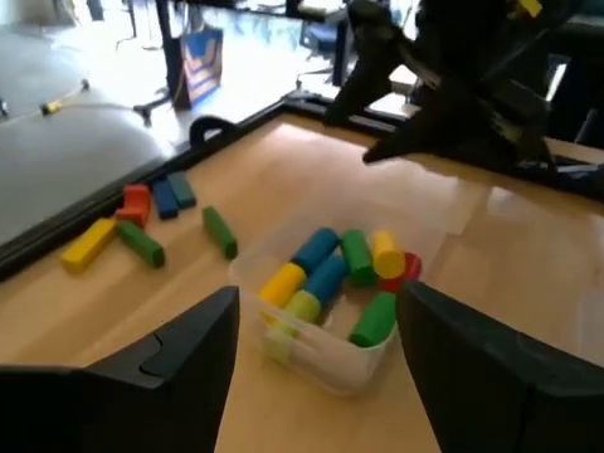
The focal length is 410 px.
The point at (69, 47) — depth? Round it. Around 387 cm
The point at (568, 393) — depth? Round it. Around 6 cm
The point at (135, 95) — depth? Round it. Around 317 cm
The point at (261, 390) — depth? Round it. Around 34 cm
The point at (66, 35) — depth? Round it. Around 404 cm
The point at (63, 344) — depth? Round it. Around 36 cm
